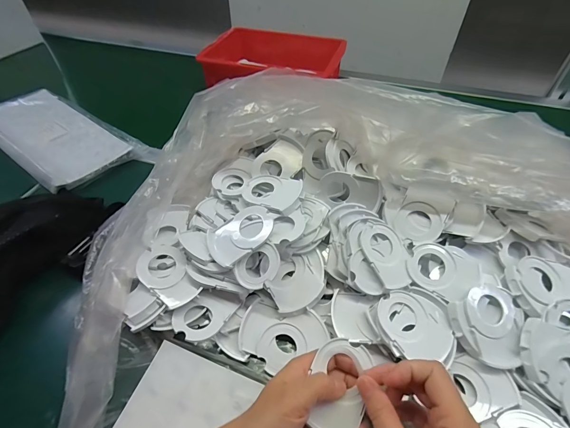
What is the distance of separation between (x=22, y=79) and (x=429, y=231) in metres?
1.143

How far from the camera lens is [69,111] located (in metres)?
0.643

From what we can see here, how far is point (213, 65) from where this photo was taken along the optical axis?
2.307 feet

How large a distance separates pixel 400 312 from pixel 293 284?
118 millimetres

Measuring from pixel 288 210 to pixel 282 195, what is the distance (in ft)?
0.079

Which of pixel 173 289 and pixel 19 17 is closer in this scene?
pixel 173 289

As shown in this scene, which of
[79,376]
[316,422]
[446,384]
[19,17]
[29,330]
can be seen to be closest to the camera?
[446,384]

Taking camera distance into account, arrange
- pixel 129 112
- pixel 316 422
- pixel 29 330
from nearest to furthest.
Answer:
pixel 316 422 → pixel 29 330 → pixel 129 112

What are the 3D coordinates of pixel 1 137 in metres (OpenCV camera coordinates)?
(-0.510, -0.137, 0.569)

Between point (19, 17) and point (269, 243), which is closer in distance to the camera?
point (269, 243)

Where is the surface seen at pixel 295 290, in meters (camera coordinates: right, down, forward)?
(0.011, 0.086, 0.354)

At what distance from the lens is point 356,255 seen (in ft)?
1.163

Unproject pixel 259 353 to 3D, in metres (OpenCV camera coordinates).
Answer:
(-0.028, 0.148, 0.335)

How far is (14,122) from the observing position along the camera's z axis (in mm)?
611

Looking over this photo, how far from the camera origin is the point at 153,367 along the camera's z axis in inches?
12.78

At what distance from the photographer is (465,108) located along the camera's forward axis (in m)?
0.324

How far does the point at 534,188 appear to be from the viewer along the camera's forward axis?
341mm

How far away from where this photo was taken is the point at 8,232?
37.3 cm

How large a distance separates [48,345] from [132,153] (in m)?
0.319

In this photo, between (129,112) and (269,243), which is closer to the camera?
(269,243)

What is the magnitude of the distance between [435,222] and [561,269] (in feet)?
0.469

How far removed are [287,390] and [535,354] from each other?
243 millimetres

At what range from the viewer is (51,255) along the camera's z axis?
400 millimetres
